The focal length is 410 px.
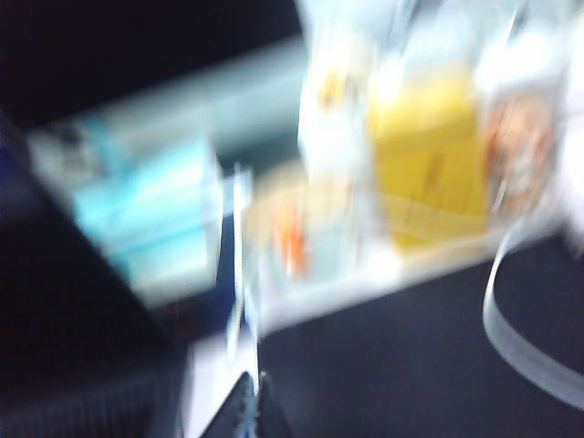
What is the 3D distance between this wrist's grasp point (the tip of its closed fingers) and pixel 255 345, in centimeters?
27.1

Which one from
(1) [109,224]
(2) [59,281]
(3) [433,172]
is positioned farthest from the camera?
(1) [109,224]

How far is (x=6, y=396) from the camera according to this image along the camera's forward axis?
0.35 meters

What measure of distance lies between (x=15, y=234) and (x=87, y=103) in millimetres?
136

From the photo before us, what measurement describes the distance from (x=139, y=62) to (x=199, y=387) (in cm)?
27.2

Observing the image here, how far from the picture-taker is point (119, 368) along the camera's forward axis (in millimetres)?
346

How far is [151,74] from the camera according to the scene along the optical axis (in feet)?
1.17

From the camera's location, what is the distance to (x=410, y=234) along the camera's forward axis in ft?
1.24

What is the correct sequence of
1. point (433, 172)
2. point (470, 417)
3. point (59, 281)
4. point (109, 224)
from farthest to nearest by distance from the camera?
1. point (109, 224)
2. point (433, 172)
3. point (59, 281)
4. point (470, 417)

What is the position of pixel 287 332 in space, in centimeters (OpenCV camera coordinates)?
(-0.8, 9.8, 35.6)

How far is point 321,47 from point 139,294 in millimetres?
269

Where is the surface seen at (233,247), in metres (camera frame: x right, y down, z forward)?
(-0.063, 0.029, 0.406)

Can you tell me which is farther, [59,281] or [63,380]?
[63,380]

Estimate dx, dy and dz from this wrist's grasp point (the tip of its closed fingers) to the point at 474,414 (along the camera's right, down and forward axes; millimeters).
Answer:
(118, 84, 161)

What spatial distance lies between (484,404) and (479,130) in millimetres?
196

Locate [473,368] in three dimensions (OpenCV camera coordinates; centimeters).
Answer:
(11.9, 10.2, 28.2)

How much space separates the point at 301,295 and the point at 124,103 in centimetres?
23.0

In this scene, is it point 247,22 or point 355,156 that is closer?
point 247,22

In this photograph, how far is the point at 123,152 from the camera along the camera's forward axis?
47.6cm

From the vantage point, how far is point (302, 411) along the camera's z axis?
29.1 centimetres

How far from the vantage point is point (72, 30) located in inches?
12.74

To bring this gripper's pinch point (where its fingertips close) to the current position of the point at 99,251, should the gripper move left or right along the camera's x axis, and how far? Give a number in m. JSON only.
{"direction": "left", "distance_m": 0.128}

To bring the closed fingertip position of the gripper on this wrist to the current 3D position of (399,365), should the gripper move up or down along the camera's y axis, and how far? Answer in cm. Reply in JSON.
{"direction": "down", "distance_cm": 6.9}

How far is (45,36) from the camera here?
0.32 meters

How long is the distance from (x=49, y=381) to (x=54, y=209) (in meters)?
0.17

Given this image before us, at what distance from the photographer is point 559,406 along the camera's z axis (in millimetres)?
246

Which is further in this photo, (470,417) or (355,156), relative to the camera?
(355,156)
